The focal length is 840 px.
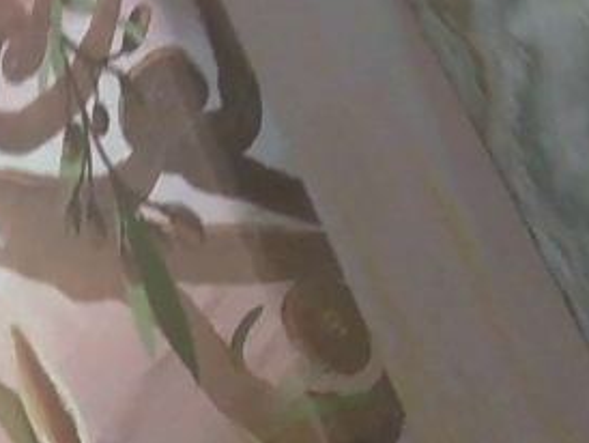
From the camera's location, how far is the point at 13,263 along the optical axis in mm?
117

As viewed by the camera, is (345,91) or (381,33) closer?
(345,91)

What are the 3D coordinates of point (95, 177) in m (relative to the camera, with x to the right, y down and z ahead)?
(-0.026, -0.006, 0.107)

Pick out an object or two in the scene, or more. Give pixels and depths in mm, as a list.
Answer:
- pouch (132,368): 103 mm

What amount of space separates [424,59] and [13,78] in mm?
83

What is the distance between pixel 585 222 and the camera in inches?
6.13

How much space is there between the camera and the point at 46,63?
0.112 m

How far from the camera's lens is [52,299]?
112 millimetres

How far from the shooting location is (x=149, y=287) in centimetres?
10.1

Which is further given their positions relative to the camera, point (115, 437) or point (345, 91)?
point (345, 91)

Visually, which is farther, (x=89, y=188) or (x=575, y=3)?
(x=575, y=3)

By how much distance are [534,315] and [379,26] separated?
0.058 meters

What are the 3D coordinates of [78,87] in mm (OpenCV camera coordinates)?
(-28, -18, 108)

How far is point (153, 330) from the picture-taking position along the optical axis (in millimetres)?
101

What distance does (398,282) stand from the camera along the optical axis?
0.371 feet

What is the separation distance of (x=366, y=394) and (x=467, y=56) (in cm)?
9.3

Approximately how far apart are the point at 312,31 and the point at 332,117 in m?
0.017

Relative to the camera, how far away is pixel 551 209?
0.159 metres
